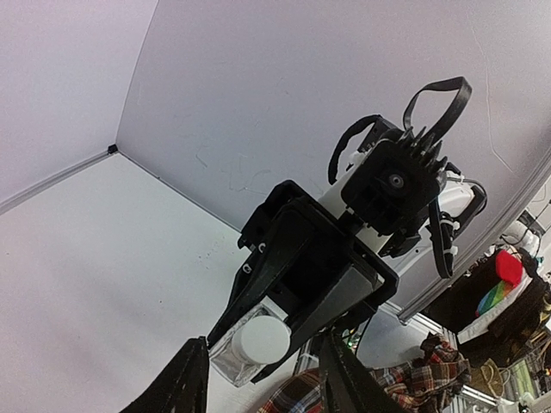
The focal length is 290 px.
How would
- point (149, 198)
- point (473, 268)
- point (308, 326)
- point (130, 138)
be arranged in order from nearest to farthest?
point (308, 326), point (149, 198), point (130, 138), point (473, 268)

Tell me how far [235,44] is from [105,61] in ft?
1.084

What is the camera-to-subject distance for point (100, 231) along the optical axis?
57.6 centimetres

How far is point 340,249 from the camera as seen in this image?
16.3 centimetres

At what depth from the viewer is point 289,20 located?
1.863 ft

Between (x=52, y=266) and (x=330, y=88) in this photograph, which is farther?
(x=330, y=88)

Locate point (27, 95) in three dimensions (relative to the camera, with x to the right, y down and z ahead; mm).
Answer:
(-493, -215, 431)

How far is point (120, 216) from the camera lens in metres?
0.638

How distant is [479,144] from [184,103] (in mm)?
744

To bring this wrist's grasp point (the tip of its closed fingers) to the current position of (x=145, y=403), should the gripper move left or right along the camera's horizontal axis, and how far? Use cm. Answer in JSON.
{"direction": "left", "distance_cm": 2.9}

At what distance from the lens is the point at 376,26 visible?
518 mm

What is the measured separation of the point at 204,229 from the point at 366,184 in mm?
651

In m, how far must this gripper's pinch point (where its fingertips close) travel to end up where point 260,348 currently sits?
0.009

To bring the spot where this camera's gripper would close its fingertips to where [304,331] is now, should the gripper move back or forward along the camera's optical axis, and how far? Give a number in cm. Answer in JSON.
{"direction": "forward", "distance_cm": 3.5}

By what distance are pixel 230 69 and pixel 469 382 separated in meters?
0.991

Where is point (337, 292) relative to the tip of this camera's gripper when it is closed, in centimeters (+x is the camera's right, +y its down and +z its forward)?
(3.6, -0.5, 5.0)

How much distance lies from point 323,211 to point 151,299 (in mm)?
466

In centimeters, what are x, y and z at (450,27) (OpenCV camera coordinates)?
(38.7, -36.7, 46.4)

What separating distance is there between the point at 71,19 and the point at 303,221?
0.627 metres

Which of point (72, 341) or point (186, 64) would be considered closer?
point (72, 341)

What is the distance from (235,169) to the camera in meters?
0.764

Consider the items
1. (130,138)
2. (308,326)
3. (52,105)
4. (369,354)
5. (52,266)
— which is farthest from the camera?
(130,138)

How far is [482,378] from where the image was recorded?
4.463 ft

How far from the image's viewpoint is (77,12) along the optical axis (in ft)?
1.401

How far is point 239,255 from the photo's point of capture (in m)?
0.733

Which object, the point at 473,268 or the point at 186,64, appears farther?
the point at 473,268

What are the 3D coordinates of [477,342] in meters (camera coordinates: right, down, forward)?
(1.053, 0.714, 1.097)
